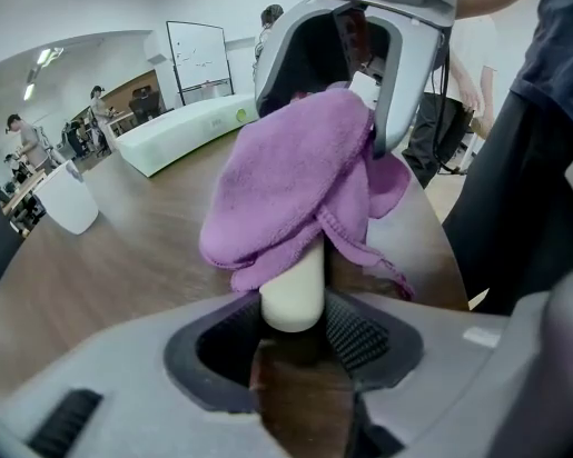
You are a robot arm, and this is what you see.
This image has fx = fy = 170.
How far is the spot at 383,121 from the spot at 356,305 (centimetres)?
The distance is about 11.0 centimetres.
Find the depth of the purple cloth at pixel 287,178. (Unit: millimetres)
Looks like 99 millimetres.
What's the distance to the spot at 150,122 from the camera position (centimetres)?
I'd say 29.4 centimetres.
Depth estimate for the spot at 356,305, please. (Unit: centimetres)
Roughly 5.9 centimetres.
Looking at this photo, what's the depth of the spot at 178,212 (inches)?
The spot at 178,212 sits about 7.1 inches away.
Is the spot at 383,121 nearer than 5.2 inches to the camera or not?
Yep.
